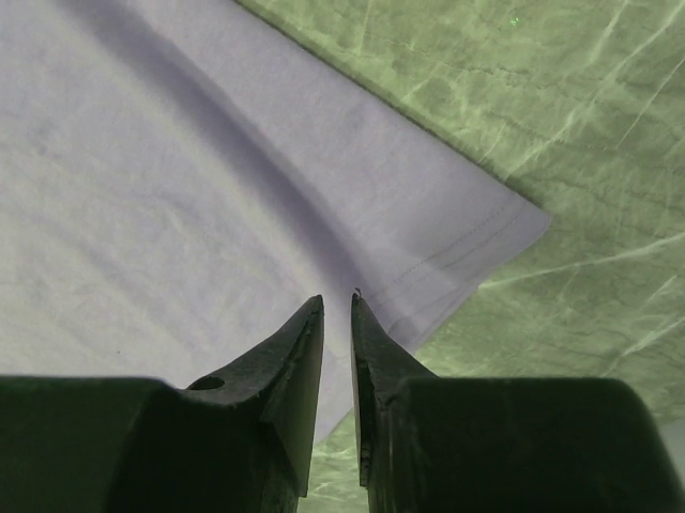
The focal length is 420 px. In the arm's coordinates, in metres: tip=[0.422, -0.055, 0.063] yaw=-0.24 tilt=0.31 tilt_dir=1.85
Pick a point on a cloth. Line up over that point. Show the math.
Cloth: at (200, 181)
Going straight down, the gripper lands at: (357, 235)
Offset right in the picture ≈ -0.071 m
Offset up in the picture ≈ 0.022 m
Picture right, in the arm's axes = (cos(yaw), sin(yaw)) = (cos(-0.24), sin(-0.24)) = (0.971, -0.238)
Picture up, in the arm's axes = (-sin(yaw), cos(yaw)) = (0.238, 0.971)
Move = offset right × picture right + offset up × picture up = -0.071 × (0.971, -0.238) + 0.022 × (0.238, 0.971) = (-0.064, 0.038) m
New position = tip + move = (0.422, -0.055) + (-0.064, 0.038) = (0.358, -0.017) m
Length of the move = √((-0.064)² + 0.038²) = 0.074 m
Lined up before moving (within 0.02 m)? 0.074 ≥ 0.02, so no
